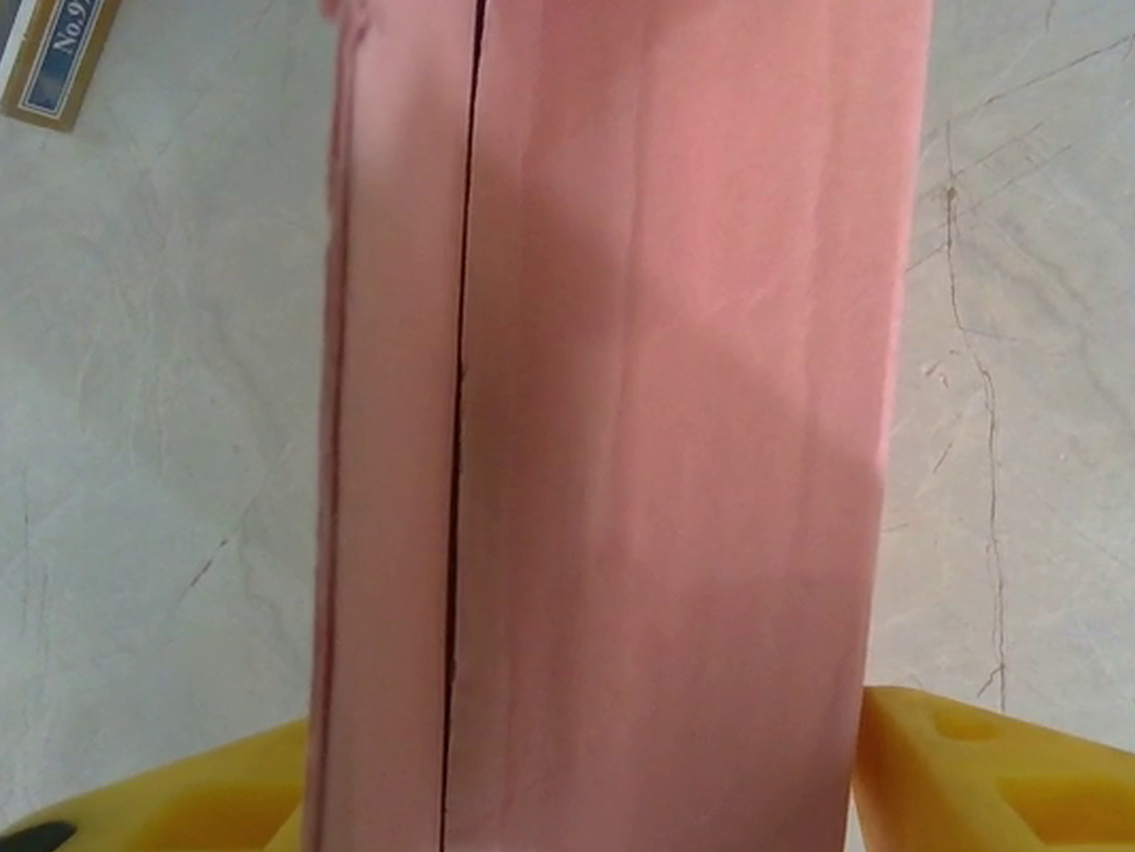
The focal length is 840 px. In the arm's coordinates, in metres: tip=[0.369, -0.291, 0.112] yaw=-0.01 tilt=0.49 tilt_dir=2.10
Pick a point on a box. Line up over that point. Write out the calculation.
Box: pixel (653, 440)
Spot straight below the gripper: (647, 734)
Offset right in the image ≈ 0.006 m
Offset up in the image ≈ 0.034 m
Image right, in the arm's axes = (cos(yaw), sin(yaw)) = (cos(-0.01), sin(-0.01)) = (1.000, -0.010)
Image up, in the arm's axes = (-sin(yaw), cos(yaw)) = (0.010, 1.000)
Move = offset right * image right + offset up * image up = 0.006 * (1.000, -0.010) + 0.034 * (0.010, 1.000) = (0.006, 0.034) m
Target = tip + move = (0.369, -0.291) + (0.006, 0.034) = (0.375, -0.257) m
Distance to move = sqrt(0.006^2 + 0.034^2) = 0.035 m
Lined up before the move (within 0.02 m)? 0.035 >= 0.02, so no
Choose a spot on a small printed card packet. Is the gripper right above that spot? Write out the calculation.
Small printed card packet: pixel (47, 3)
Spot straight below the gripper: (647, 734)
Offset right in the image ≈ -0.162 m
Offset up in the image ≈ 0.130 m
Image right, in the arm's axes = (cos(yaw), sin(yaw)) = (cos(-0.01), sin(-0.01)) = (1.000, -0.010)
Image up, in the arm's axes = (-sin(yaw), cos(yaw)) = (0.010, 1.000)
Move = offset right * image right + offset up * image up = -0.162 * (1.000, -0.010) + 0.130 * (0.010, 1.000) = (-0.161, 0.132) m
Target = tip + move = (0.369, -0.291) + (-0.161, 0.132) = (0.208, -0.159) m
Distance to move = sqrt((-0.161)^2 + 0.132^2) = 0.208 m
Lined up (within 0.02 m)? 0.208 >= 0.02, so no
